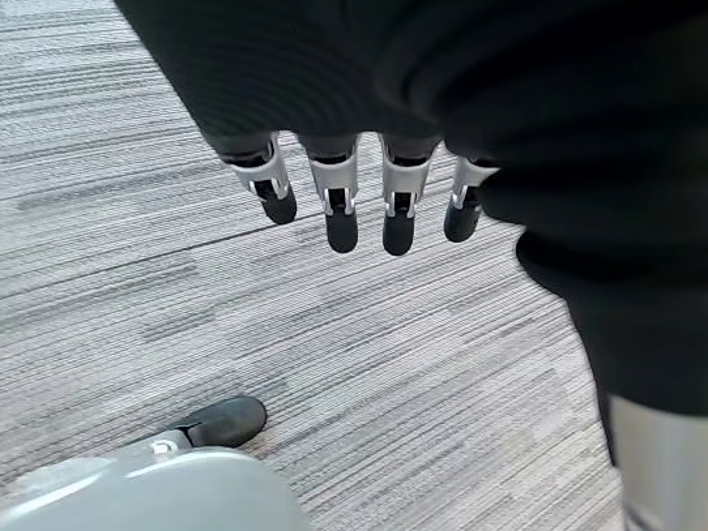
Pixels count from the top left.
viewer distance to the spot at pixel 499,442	62.8 cm
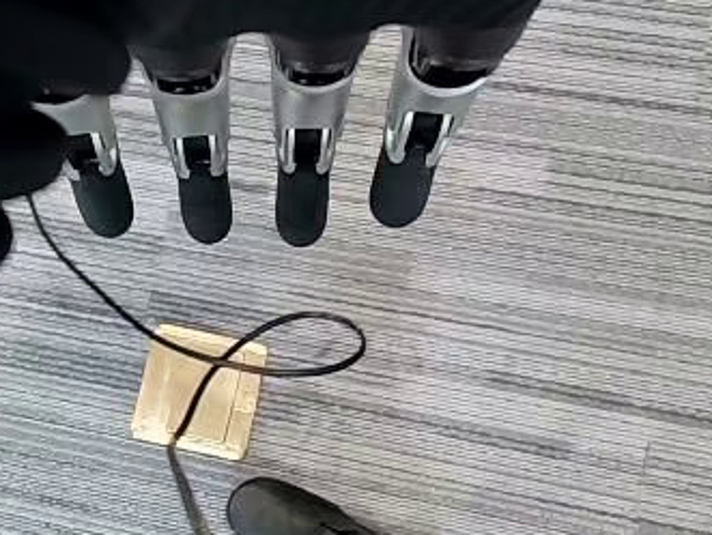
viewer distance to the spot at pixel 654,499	59.0 cm
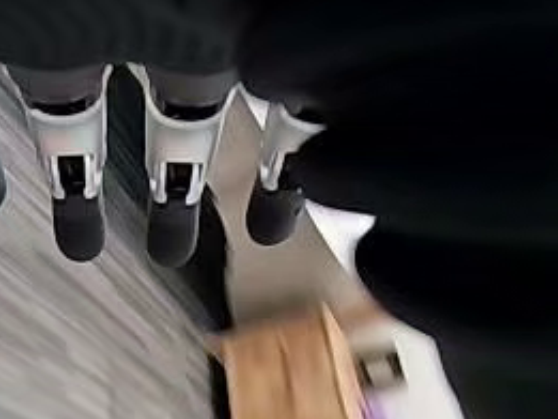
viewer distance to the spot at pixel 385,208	7.0 cm
